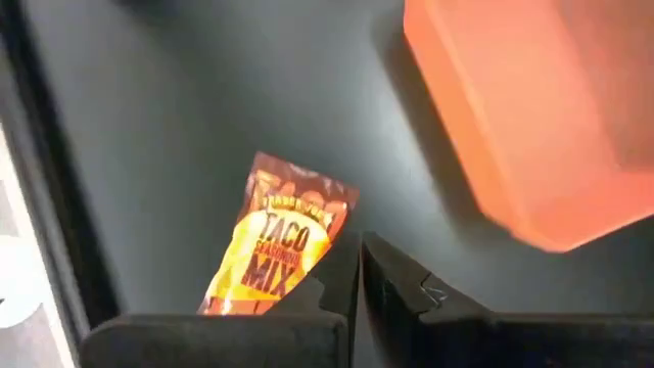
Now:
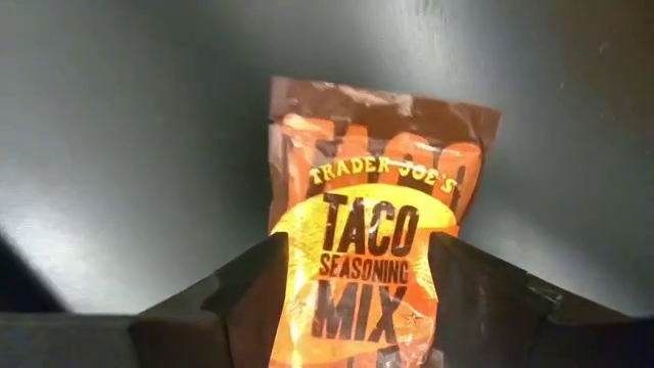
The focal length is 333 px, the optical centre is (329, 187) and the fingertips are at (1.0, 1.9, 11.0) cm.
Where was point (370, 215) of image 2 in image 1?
[286, 226]
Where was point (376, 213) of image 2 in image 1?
[290, 226]
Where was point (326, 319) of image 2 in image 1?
[251, 275]
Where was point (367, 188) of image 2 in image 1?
[288, 213]
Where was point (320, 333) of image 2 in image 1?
[245, 282]
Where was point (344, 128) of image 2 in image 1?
[285, 182]
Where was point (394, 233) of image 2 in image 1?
[296, 238]
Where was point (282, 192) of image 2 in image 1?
[246, 205]
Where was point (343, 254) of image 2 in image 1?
[268, 242]
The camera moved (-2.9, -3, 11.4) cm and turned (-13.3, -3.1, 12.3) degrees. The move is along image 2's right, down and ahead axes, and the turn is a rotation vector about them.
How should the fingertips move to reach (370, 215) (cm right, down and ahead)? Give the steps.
Same point in image 1: (286, 226)
Lens distortion: small
Corrected for the turn = (286, 226) rotated by (13.3, 3.1, -12.3) degrees = (305, 155)
Shift in x = 305 - 370 = -65 px
Pixels from centre = 305 - 329 = -24 px
Depth = (focal length * move right - pixels from centre * move ahead) / shift = (333 * (-2.9) - (-24) * 11.4) / (-65) = (-965.7 - (-273.6)) / (-65) = -692.1 / (-65) = 10.6 cm
Right of the camera = (x - centre x) * depth / focal length = (370 - 329) * 10.6 / 333 = 1.3 cm
Down from the camera = (y - centre y) * depth / focal length = (215 - 187) * 10.6 / 333 = 0.9 cm
From the fingertips = (right, down, depth) - fingertips = (1.3, 0.9, 10.6) - (1.0, 1.9, 11.0) = (0.3, -1.0, -0.4) cm
Between the fingers? maybe
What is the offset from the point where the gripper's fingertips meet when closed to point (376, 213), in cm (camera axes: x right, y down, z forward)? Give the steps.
Same point in image 1: (290, 226)
Lens distortion: small
Corrected for the turn = (290, 226) rotated by (13.3, 3.1, -12.3) degrees = (309, 154)
Shift in x = 309 - 376 = -67 px
Pixels from centre = 309 - 329 = -20 px
Depth = (focal length * move right - pixels from centre * move ahead) / shift = (333 * (-2.9) - (-20) * 11.4) / (-67) = (-965.7 - (-228)) / (-67) = -737.7 / (-67) = 11.0 cm
Right of the camera = (x - centre x) * depth / focal length = (376 - 329) * 11.0 / 333 = 1.6 cm
Down from the camera = (y - centre y) * depth / focal length = (213 - 187) * 11.0 / 333 = 0.9 cm
From the fingertips = (right, down, depth) - fingertips = (1.6, 0.9, 11.0) - (1.0, 1.9, 11.0) = (0.6, -1.0, 0.0) cm
Between the fingers? yes
